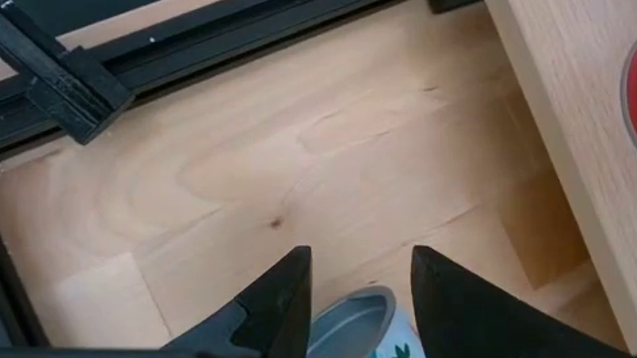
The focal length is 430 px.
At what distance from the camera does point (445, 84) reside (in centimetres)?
20.1

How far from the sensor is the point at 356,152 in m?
0.190

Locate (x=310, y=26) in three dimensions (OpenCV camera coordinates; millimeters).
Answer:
(-3, -66, 186)

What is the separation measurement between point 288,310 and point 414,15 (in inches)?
6.82

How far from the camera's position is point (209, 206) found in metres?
0.178

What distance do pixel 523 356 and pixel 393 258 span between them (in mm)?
132

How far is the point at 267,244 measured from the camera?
18.0 cm

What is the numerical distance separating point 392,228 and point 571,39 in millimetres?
103

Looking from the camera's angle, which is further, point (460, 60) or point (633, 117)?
point (460, 60)

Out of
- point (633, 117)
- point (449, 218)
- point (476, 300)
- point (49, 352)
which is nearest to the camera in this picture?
point (49, 352)

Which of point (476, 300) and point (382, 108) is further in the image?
point (382, 108)

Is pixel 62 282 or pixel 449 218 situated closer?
pixel 62 282

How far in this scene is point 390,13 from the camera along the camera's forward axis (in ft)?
0.660

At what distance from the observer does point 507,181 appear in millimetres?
201

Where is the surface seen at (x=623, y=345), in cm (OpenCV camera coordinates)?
(14.7, 8.0, 20.0)

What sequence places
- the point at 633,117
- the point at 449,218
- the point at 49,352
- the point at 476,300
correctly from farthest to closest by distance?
the point at 449,218 → the point at 633,117 → the point at 476,300 → the point at 49,352

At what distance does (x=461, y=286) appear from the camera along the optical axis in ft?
0.263

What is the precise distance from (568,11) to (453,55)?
51 mm

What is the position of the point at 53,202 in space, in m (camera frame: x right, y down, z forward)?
(-0.106, 0.009, 0.169)

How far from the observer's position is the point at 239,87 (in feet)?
0.609

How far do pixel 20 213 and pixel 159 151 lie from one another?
58 mm

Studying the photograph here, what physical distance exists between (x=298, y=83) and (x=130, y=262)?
0.104 metres

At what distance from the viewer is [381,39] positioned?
19.9cm
